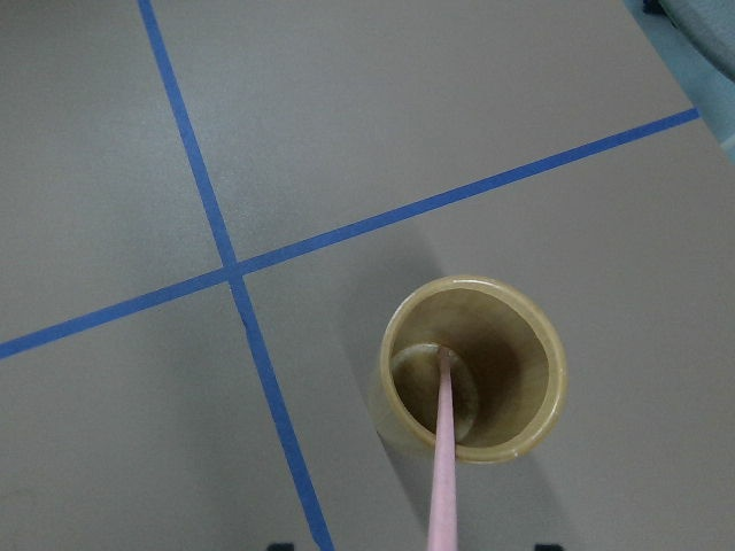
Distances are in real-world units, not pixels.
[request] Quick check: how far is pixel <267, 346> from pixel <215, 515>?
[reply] 107 millimeters
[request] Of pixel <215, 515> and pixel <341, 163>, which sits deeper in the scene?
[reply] pixel <341, 163>
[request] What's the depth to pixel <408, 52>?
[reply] 439 millimeters
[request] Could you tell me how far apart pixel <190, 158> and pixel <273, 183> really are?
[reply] 66 millimeters
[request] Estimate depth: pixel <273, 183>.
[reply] 394 millimeters
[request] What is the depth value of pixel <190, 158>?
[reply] 396 millimeters
